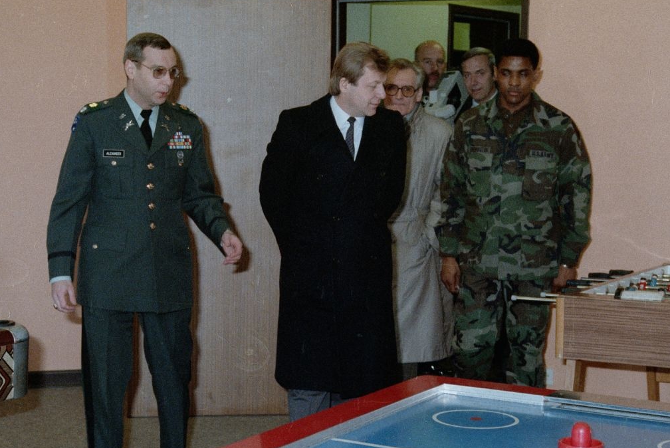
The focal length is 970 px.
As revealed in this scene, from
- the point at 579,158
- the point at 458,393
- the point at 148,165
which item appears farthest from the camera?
the point at 579,158

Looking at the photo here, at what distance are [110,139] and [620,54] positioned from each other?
2153mm

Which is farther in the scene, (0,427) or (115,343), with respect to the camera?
(0,427)

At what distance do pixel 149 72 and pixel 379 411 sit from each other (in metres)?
1.60

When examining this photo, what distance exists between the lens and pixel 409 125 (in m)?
3.62

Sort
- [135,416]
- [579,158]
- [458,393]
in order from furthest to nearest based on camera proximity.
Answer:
[135,416], [579,158], [458,393]

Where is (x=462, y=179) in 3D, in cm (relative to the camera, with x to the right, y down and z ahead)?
(46, -16, 353)

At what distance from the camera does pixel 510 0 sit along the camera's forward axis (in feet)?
14.4

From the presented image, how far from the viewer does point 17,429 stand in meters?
3.82

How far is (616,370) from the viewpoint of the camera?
394 cm

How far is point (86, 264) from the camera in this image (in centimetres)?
285

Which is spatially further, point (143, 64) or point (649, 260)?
point (649, 260)

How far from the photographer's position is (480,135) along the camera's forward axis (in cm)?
349

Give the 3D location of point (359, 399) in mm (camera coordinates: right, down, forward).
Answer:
(47, 329, 1817)

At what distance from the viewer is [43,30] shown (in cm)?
426

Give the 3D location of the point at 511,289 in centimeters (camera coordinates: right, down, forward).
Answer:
(62, 23, 341)

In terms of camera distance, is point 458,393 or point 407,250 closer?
point 458,393

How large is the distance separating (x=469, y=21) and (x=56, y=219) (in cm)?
236

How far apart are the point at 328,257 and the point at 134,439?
1483 millimetres

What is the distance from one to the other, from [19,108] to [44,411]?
4.28 feet

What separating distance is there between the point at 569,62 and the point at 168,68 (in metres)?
1.77

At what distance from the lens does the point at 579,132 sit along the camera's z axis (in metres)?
3.89

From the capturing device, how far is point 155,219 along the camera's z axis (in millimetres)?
2892
